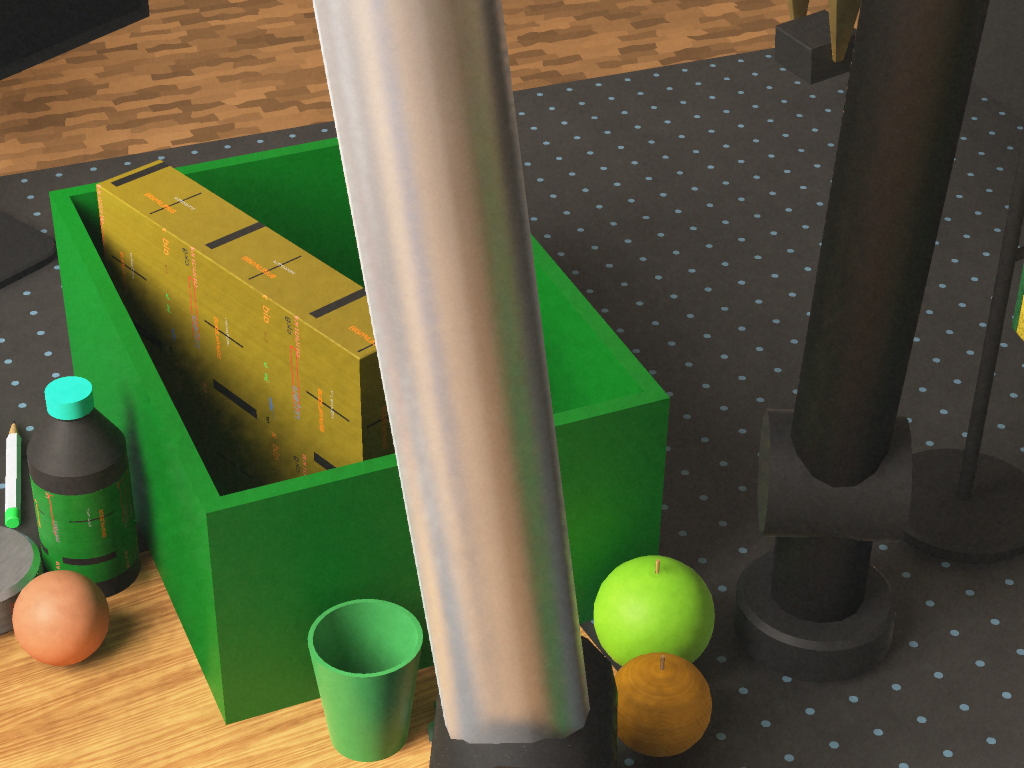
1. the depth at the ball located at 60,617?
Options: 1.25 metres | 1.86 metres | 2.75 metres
1.25 metres
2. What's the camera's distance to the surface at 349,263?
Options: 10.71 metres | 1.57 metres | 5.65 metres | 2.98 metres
1.57 metres
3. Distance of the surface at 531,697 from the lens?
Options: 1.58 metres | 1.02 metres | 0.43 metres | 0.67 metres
1.02 metres
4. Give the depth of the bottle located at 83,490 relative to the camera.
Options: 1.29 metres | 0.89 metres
1.29 metres
